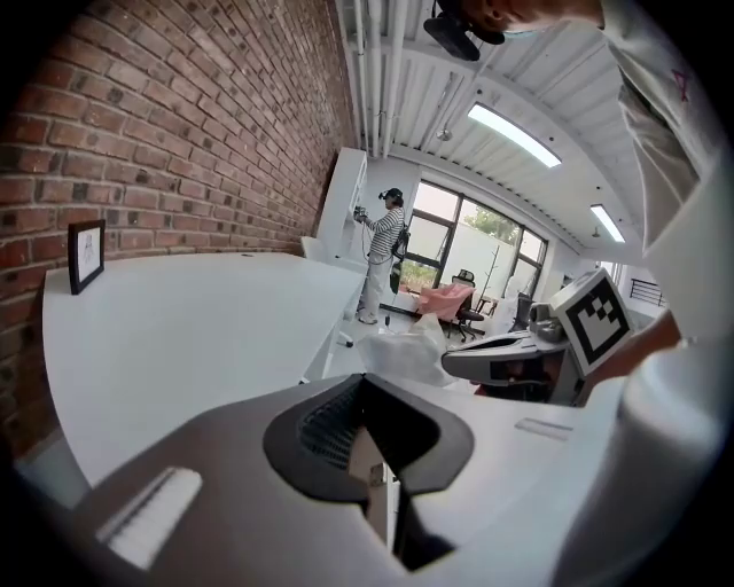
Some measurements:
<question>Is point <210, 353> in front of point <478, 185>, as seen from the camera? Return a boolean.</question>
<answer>true</answer>
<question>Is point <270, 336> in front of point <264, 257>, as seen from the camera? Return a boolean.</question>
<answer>true</answer>
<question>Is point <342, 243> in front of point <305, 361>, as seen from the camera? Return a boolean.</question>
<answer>false</answer>
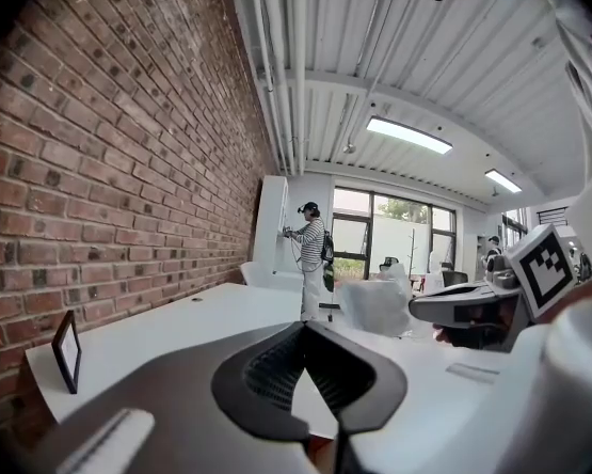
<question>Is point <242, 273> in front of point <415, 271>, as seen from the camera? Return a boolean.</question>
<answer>true</answer>
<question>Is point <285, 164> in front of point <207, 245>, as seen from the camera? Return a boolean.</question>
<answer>false</answer>
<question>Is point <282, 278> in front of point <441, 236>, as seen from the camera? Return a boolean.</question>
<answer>true</answer>
